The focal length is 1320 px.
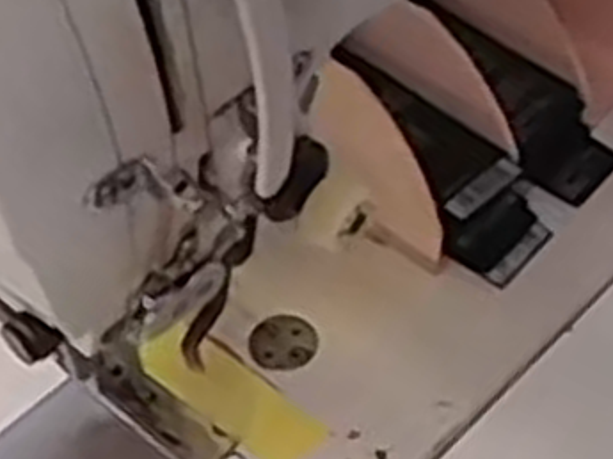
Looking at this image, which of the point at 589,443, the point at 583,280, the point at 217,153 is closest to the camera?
the point at 217,153

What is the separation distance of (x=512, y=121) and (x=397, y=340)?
0.320 feet

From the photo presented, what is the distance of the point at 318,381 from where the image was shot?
1.515 ft

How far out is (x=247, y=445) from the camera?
0.451 metres

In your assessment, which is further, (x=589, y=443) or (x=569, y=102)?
(x=569, y=102)

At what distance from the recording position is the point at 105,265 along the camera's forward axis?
13.45 inches

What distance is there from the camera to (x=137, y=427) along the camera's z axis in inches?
17.96

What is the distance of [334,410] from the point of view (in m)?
0.456

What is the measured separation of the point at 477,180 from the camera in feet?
1.557

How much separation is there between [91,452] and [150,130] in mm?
170

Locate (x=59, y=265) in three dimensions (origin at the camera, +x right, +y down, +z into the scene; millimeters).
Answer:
(-60, 9, 326)

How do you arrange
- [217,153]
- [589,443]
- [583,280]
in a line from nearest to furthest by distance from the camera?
1. [217,153]
2. [589,443]
3. [583,280]

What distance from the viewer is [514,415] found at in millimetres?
446

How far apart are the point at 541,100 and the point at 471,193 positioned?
0.059m

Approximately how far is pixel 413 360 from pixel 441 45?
11.8cm

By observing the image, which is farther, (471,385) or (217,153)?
(471,385)

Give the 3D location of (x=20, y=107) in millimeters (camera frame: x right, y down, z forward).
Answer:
(-61, -26, 291)

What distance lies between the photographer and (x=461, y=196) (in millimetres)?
474

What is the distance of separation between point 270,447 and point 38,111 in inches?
7.56

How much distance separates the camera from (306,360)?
0.468 metres

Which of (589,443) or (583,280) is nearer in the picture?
(589,443)

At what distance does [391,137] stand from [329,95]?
26mm

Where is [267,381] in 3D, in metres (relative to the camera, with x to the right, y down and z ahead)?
(-0.014, 0.054, 0.465)
